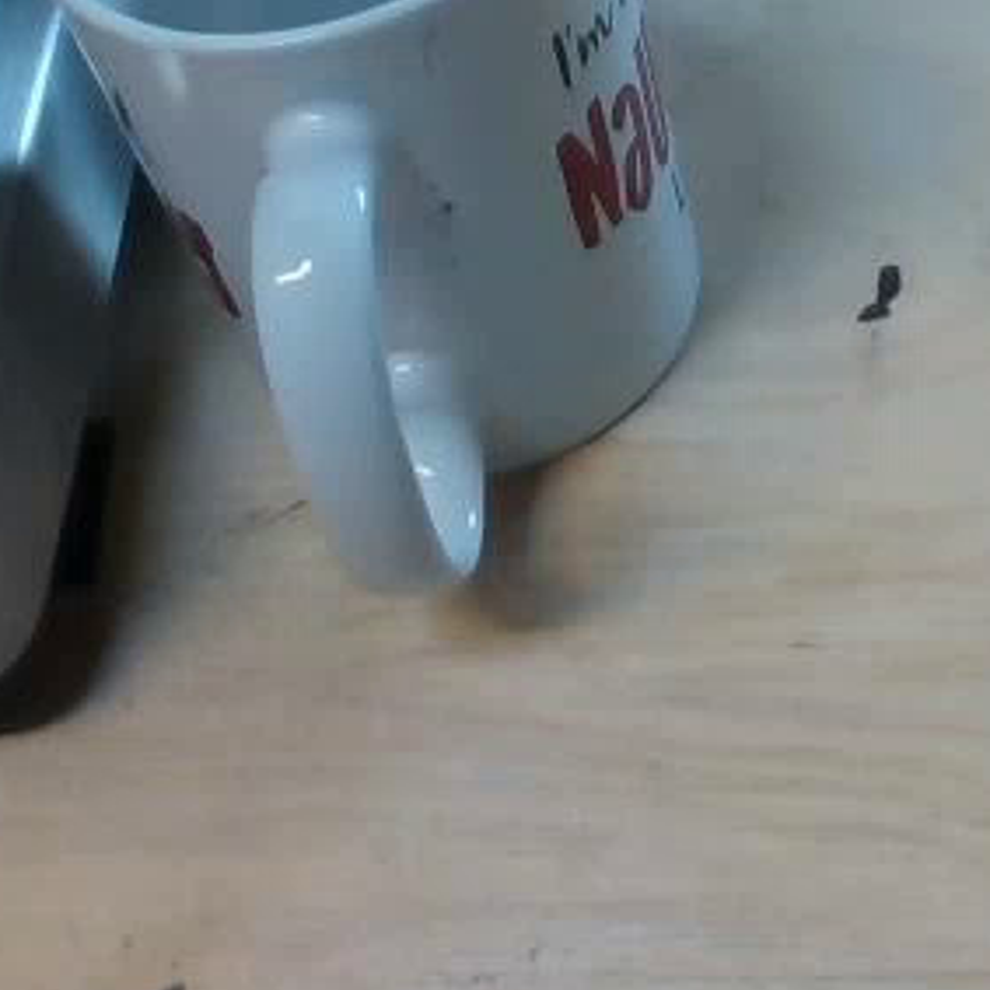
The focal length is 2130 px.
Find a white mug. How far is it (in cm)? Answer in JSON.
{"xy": [376, 113], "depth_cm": 28.8}
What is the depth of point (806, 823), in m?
0.31
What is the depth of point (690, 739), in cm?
32.2
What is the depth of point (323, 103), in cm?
28.6
